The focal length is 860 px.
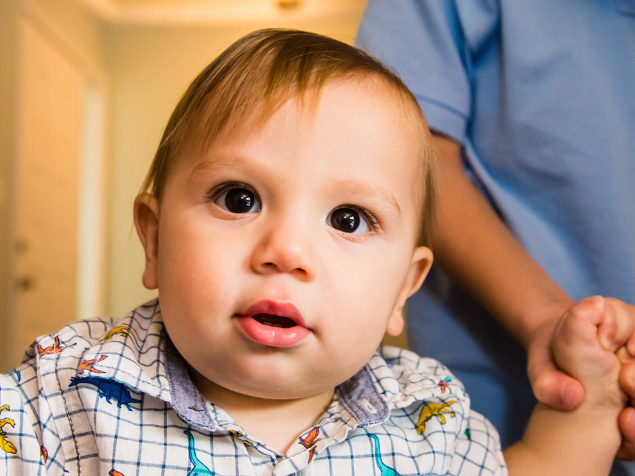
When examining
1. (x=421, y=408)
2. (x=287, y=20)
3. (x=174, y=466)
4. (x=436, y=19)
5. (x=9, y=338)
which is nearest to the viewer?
(x=174, y=466)

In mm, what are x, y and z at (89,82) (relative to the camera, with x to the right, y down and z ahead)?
(-1493, -1017, 5659)

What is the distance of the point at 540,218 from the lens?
901 mm

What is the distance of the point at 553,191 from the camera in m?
0.89

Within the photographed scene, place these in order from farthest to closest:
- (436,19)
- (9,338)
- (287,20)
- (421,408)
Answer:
(287,20)
(9,338)
(436,19)
(421,408)

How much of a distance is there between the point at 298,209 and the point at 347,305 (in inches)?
3.2

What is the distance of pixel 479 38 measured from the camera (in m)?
0.92

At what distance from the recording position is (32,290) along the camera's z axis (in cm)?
456

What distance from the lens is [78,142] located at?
537 centimetres

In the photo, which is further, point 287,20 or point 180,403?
point 287,20

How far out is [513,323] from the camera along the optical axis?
0.80 metres

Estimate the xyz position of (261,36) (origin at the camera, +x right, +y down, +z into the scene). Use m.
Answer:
(-0.05, -0.18, 0.76)

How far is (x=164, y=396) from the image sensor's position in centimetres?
64

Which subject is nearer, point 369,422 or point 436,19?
point 369,422

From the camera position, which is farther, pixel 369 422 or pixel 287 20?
pixel 287 20

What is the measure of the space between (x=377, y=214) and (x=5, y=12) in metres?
3.96

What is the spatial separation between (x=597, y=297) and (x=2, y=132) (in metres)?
3.86

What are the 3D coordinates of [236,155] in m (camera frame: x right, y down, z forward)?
(-0.06, -0.06, 0.66)

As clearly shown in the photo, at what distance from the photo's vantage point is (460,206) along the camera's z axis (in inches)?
33.5

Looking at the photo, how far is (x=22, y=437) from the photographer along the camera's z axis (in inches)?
24.5

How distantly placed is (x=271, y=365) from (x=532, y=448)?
293mm

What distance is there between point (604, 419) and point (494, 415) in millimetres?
134

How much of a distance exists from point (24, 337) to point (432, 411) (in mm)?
4022
